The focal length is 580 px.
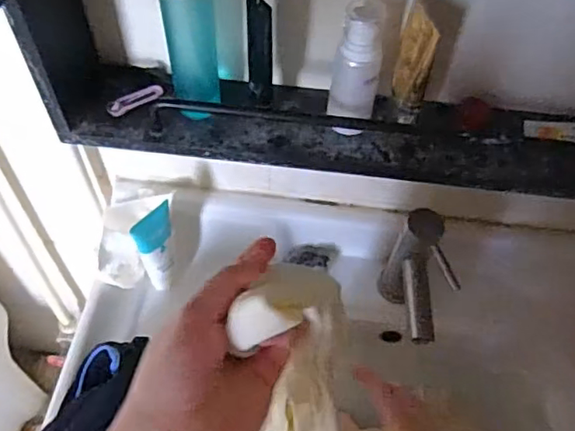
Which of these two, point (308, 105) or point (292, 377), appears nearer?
point (292, 377)

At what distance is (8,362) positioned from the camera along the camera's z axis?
120.7 cm

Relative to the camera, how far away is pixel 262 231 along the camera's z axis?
822mm

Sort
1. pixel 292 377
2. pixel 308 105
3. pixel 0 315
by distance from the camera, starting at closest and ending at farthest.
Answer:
pixel 292 377 < pixel 308 105 < pixel 0 315

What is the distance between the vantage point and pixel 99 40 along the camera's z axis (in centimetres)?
58.9

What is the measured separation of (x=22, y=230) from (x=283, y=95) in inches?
24.51

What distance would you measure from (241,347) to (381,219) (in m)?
0.54

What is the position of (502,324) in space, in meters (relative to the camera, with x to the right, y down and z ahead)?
(0.305, 0.154, 0.837)

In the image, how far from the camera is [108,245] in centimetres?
74.2

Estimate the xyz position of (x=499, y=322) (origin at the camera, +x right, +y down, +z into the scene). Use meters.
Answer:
(0.301, 0.150, 0.837)

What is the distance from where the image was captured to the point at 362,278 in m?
0.84

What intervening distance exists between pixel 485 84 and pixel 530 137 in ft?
0.23

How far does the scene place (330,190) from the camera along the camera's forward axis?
0.81m

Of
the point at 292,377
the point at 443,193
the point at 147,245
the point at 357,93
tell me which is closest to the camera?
the point at 292,377

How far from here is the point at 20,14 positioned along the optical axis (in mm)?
456

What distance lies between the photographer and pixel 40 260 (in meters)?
1.05

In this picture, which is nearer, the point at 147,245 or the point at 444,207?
the point at 147,245

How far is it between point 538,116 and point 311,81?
237 millimetres

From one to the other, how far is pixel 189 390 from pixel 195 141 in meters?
0.33

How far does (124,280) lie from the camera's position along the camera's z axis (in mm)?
774

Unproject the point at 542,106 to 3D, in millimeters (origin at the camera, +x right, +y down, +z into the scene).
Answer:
(260, -112, 583)

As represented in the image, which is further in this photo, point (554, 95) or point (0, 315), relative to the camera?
point (0, 315)

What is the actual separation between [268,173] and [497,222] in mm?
335
